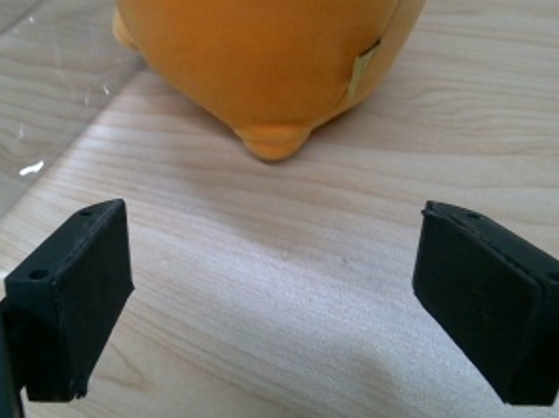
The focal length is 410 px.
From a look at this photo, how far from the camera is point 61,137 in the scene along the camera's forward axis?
181mm

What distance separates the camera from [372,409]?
0.118 m

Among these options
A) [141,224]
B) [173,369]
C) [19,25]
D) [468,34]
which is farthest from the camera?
[19,25]

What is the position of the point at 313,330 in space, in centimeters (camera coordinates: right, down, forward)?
(1.0, 3.8, 13.0)

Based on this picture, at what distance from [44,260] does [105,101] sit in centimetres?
14.9

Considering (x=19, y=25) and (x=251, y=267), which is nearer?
(x=251, y=267)

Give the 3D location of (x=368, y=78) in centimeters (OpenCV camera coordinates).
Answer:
(3.0, -4.5, 14.6)

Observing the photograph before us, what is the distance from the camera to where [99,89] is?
0.199 meters

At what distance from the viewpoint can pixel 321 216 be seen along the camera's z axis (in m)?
0.155

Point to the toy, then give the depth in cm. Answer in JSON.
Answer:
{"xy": [264, 50], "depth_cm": 12.3}

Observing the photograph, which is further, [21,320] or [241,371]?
[241,371]

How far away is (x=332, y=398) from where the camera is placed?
4.69 inches

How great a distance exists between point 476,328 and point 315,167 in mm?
97

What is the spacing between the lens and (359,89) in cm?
14.8

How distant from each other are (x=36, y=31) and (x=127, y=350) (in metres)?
0.209

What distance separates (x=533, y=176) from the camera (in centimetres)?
16.4

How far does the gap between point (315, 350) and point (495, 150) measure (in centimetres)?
10.9

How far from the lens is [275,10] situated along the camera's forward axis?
0.374 feet
